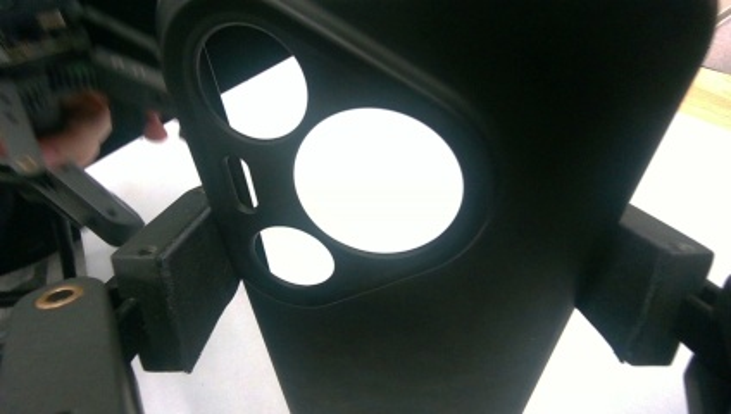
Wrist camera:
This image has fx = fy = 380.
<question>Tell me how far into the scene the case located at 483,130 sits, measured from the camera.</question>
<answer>About 6.6 cm.</answer>
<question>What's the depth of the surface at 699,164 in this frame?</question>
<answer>About 28.0 cm.</answer>
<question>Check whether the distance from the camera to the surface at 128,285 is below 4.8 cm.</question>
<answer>No.</answer>
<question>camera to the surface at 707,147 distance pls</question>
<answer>About 28.8 cm.</answer>
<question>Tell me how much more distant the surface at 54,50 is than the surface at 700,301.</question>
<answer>About 11.2 cm.</answer>
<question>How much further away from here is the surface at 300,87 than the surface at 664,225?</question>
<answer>About 40.4 cm.</answer>
